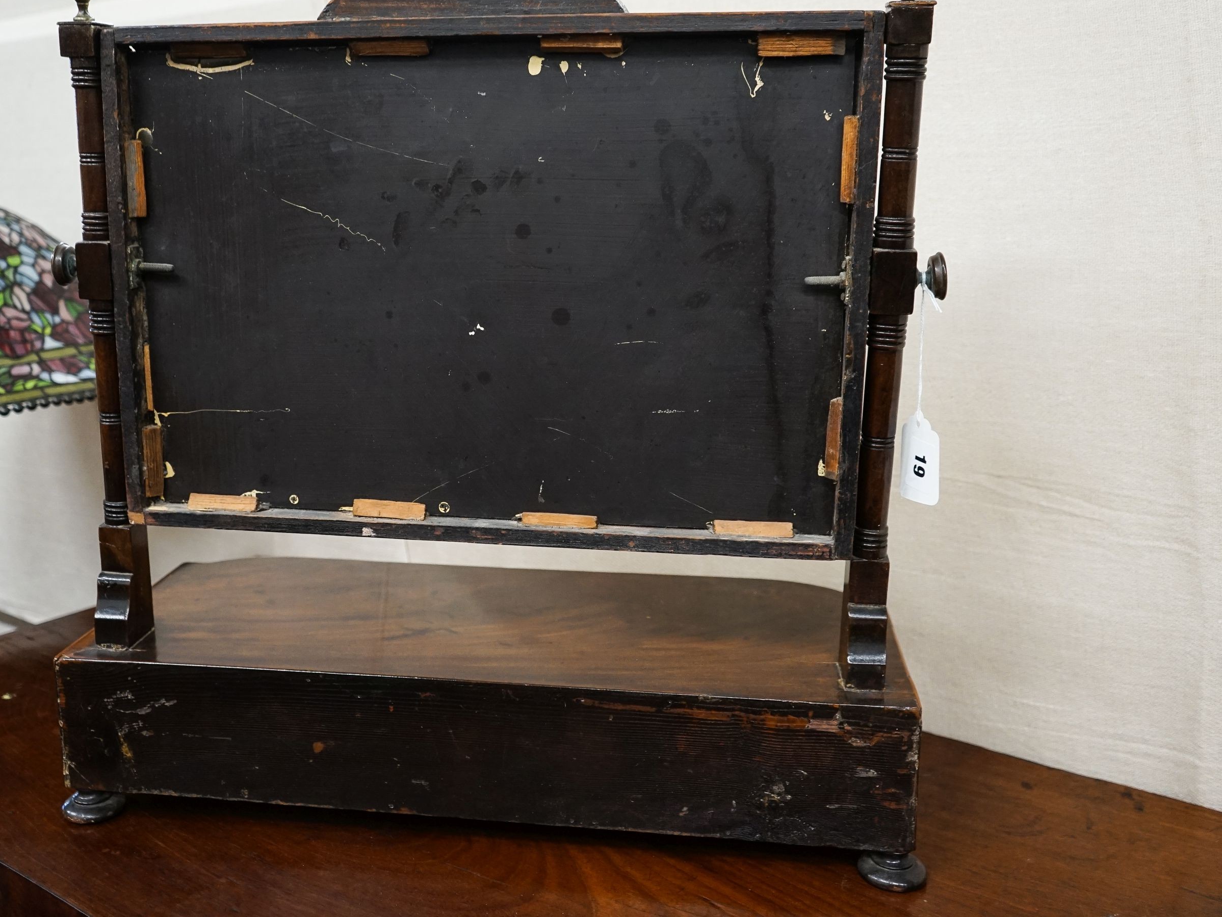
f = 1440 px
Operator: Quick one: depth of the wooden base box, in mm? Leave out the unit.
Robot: 977
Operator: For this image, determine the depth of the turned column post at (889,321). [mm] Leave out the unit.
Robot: 923
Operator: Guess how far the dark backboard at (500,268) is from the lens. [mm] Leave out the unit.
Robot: 970
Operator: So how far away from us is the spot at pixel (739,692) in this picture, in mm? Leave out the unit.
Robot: 957
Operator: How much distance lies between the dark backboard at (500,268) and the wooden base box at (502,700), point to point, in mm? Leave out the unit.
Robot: 293
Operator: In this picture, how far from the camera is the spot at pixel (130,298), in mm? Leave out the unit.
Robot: 995
